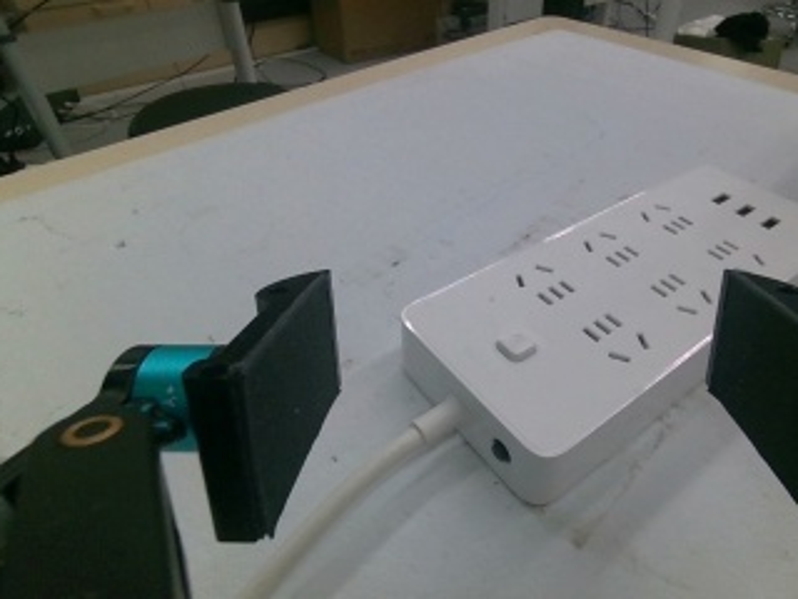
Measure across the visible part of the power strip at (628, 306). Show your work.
Physical span ≈ 8.9 cm
Endpoints: (567, 231), (694, 386)
Span in the image = √((694 - 567)² + (386 - 231)²) = 200 px
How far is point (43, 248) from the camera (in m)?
0.28
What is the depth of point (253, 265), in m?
0.28
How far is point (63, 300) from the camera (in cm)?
25.4
